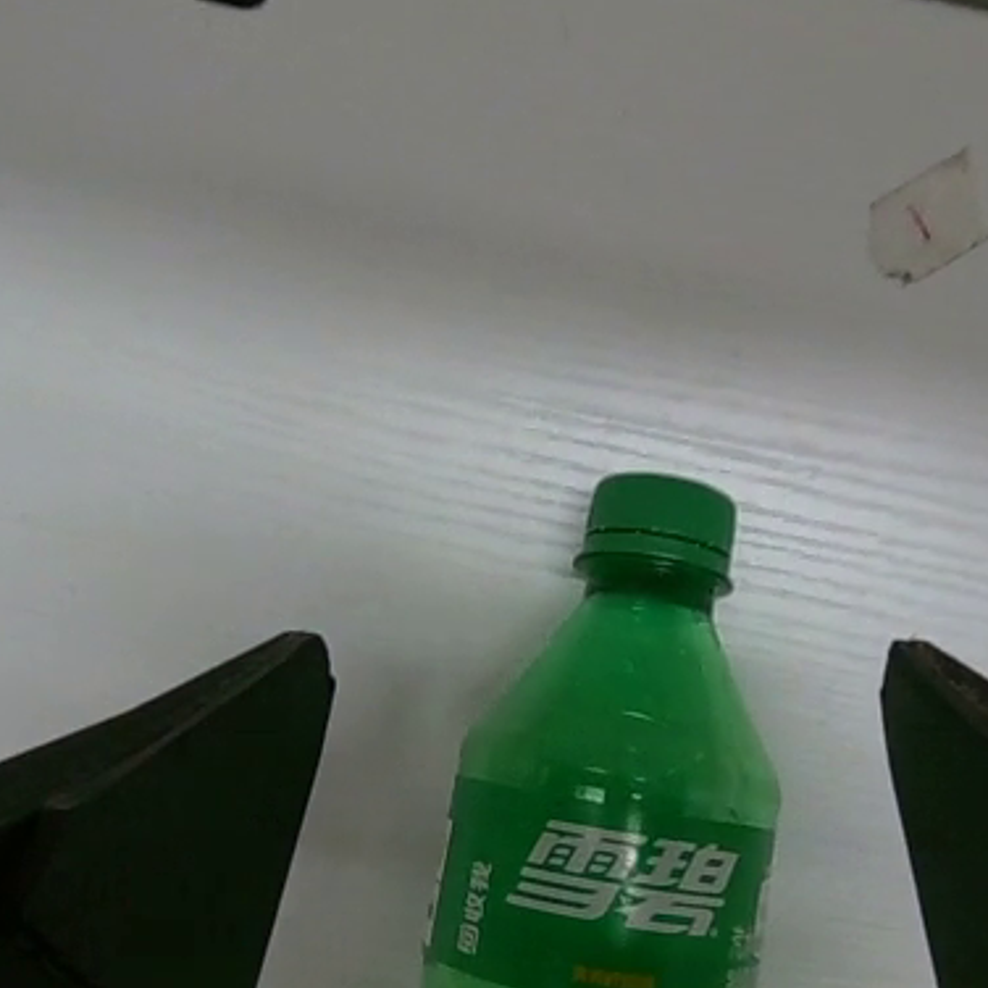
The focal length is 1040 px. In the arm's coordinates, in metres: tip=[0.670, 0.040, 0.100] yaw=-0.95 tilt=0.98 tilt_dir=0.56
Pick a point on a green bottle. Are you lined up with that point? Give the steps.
Green bottle: at (600, 897)
Going straight down, the gripper lands at: (589, 657)
Error right in the picture: about 0.001 m
Error up in the picture: about -0.039 m
Picture right, in the arm's axes = (cos(yaw), sin(yaw)) = (cos(-0.95), sin(-0.95)) = (0.582, -0.813)
Picture up, in the arm's axes = (-sin(yaw), cos(yaw)) = (0.813, 0.582)
Move = error right * picture right + error up * picture up = 0.001 * (0.582, -0.813) + (-0.039) * (0.813, 0.582) = (-0.031, -0.024) m
New position = tip + move = (0.670, 0.040) + (-0.031, -0.024) = (0.639, 0.016) m
Length of the move = sqrt((-0.031)^2 + (-0.024)^2) = 0.039 m
Lined up (within 0.02 m)? 0.039 >= 0.02, so no
